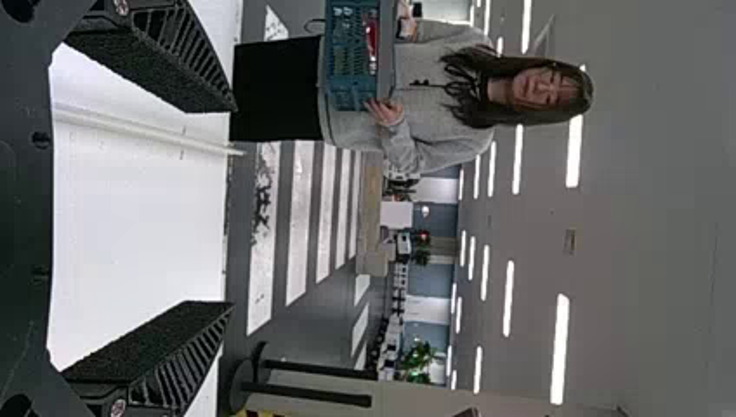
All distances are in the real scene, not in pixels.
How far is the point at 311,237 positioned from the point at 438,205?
10967 millimetres

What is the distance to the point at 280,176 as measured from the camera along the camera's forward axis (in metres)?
2.981

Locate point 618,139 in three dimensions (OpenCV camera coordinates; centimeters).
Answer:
(208.6, -55.7, 310.8)

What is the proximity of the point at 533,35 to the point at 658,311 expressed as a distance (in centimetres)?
486.5

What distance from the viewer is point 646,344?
254.5 cm

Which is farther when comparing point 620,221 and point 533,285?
point 533,285

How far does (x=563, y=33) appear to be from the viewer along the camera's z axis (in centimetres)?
463.5

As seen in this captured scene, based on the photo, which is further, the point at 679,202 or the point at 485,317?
the point at 485,317

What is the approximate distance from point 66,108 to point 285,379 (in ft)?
10.195

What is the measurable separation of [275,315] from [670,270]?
9.195ft

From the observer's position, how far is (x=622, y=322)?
285.1 cm

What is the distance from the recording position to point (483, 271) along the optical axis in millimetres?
8765

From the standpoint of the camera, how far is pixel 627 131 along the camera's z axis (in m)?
2.995

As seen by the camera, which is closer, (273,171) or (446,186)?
(273,171)

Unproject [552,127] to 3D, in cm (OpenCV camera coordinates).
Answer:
(235.7, -101.0, 478.3)

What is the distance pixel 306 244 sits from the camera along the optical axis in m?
3.779

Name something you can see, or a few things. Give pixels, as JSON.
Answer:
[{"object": "blue-green crate", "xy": [348, 65]}]

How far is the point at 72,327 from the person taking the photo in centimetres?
42.0
